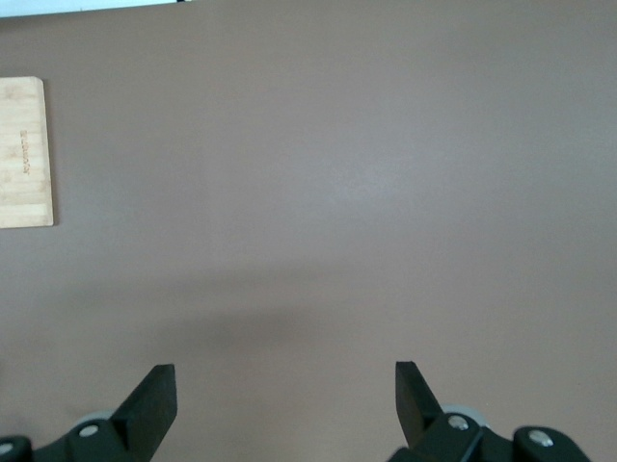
Let me check the distance from point column 466, row 93 to point column 377, row 74.
A: 14.7 cm
B: 28.0 cm
C: 101.7 cm
D: 53.3 cm
A
I'd like the distance from the camera to point column 374, row 196.
A: 60.8 cm
B: 126.8 cm
C: 29.1 cm
D: 13.9 cm
A
At what distance from the camera does point column 466, row 93 appear?
A: 37.0 cm
B: 59.9 cm
C: 96.7 cm
B
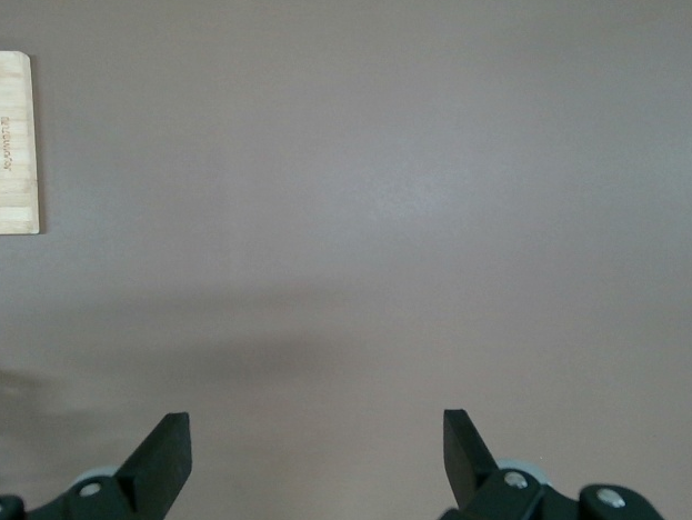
Let me check the distance from point column 131, row 377 to point column 545, row 330.
A: 59.4 cm
B: 91.7 cm
A
I'd like the distance from the camera to point column 468, row 381.
A: 125.3 cm
B: 30.1 cm
C: 14.8 cm
D: 61.4 cm
D
At what distance from the camera does point column 137, row 338 appear?
A: 28.5 cm
B: 60.3 cm
B
